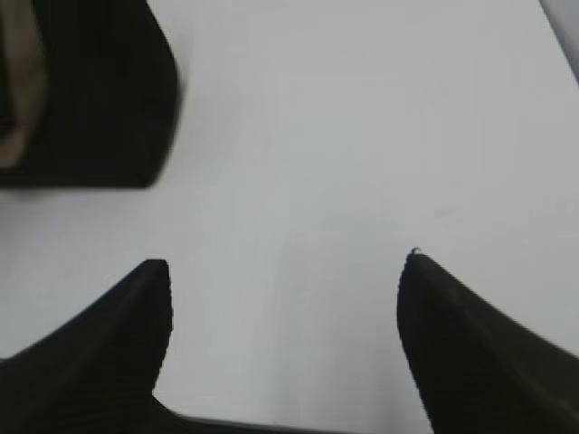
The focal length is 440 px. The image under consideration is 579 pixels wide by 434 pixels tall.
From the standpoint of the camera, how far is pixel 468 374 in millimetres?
83

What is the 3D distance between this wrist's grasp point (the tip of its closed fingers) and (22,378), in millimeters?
67

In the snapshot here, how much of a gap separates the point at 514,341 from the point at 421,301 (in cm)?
2.7

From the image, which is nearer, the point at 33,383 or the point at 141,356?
the point at 33,383

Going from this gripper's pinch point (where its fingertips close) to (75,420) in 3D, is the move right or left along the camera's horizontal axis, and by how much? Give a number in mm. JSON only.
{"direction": "left", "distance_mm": 32}

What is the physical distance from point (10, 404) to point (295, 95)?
36.6 cm

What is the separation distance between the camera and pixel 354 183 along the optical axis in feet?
1.140

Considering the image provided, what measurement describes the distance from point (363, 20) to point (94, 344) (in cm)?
43.1

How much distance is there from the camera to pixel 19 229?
14.21 inches

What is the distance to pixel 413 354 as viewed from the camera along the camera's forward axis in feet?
0.365

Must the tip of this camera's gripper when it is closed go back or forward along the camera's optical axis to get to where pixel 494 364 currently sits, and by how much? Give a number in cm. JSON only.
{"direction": "back", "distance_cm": 4.7}

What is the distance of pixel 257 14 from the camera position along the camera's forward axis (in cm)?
46.7

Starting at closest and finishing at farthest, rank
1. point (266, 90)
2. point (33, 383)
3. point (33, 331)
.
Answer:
point (33, 383), point (33, 331), point (266, 90)

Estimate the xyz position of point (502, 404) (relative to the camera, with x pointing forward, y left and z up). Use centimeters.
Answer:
(7.1, -3.3, -3.2)

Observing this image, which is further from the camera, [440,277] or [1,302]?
[1,302]

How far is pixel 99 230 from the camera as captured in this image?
0.354 metres

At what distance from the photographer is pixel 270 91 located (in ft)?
1.341

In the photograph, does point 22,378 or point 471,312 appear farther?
point 471,312

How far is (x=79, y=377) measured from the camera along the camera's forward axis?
0.229ft

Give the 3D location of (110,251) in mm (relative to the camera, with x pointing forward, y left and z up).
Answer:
(343, 139, -39)

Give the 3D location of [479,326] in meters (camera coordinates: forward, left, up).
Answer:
(0.084, -0.035, -0.024)

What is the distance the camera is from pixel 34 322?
320 mm

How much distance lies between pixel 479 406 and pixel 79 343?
0.071 m

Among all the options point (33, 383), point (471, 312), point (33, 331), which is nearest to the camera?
point (33, 383)

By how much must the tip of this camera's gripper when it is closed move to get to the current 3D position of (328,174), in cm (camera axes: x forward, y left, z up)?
(23.4, -3.1, 4.7)
